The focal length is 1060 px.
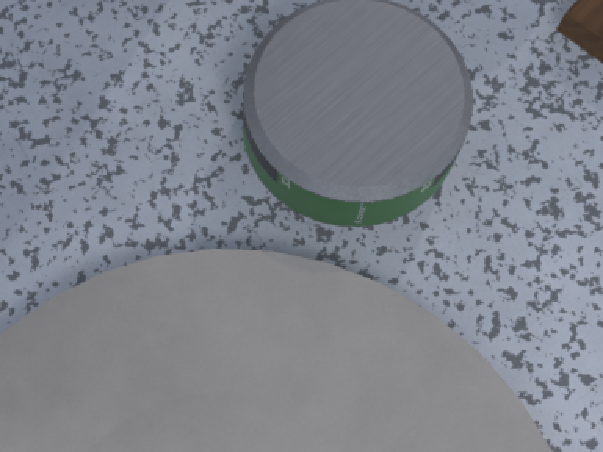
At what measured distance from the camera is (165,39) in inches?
17.26

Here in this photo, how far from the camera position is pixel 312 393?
38.5 centimetres

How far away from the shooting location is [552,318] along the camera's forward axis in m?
0.406

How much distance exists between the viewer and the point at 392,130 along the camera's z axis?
391mm

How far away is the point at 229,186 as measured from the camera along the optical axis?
0.417 meters

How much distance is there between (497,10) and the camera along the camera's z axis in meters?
0.451

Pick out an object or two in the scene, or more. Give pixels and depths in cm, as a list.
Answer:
- can (354,110): 39.3 cm

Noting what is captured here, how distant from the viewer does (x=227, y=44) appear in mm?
439

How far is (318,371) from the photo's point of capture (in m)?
0.386
